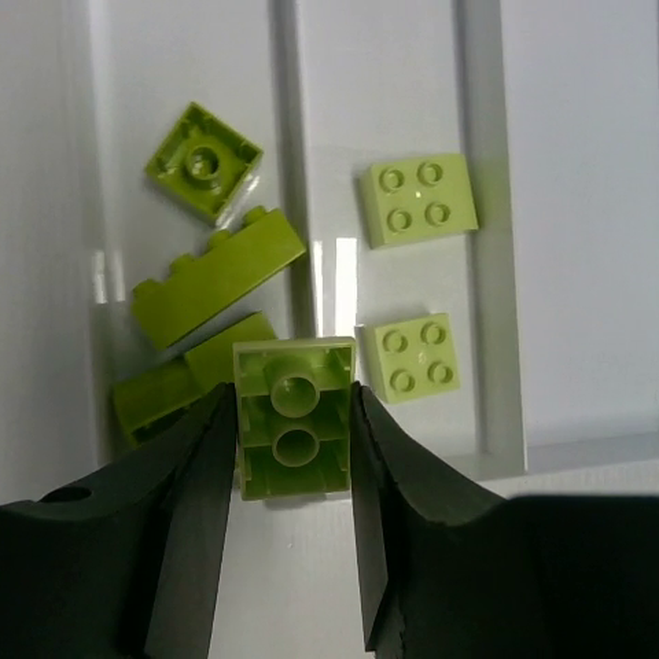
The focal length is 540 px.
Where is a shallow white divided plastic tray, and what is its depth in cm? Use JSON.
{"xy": [596, 295], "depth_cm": 24.9}
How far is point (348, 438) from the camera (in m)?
0.146
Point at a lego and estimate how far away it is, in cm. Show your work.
Position in the image: (416, 198)
Edges: (364, 208), (471, 190)
Size in the image = √((471 - 364)² + (208 - 190)²) = 109 px
True size ≈ 4.5 cm
Distance from the camera = focal length · true size / size in the image = 540 · 4.5 / 109 = 22.3 cm
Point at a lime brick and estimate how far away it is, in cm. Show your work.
Position in the image: (409, 353)
Edges: (368, 367), (453, 351)
Size in the image = √((453 - 368)² + (367 - 351)²) = 86 px
True size ≈ 3.6 cm
Distance from the camera = focal length · true size / size in the image = 540 · 3.6 / 86 = 22.6 cm
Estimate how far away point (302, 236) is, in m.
0.225
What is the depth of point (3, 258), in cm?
20.9
